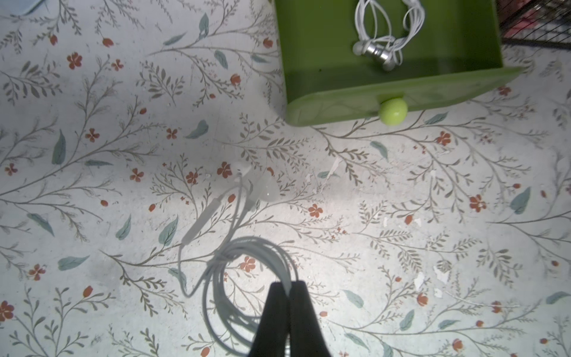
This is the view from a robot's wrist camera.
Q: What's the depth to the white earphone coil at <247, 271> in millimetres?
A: Its depth is about 208 mm.
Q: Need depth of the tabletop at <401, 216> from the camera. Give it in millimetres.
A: It's 216 mm away.
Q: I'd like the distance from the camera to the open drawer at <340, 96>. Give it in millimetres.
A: Somewhere near 154 mm.
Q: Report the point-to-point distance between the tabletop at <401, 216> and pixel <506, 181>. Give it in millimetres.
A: Close to 125 mm.
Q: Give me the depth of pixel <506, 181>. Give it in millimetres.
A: Somewhere near 221 mm.
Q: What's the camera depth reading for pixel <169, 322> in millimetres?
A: Somewhere near 203 mm.
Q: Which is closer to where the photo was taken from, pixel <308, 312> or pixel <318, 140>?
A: Pixel <308, 312> sits closer.
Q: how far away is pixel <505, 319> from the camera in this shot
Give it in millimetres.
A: It's about 211 mm away.
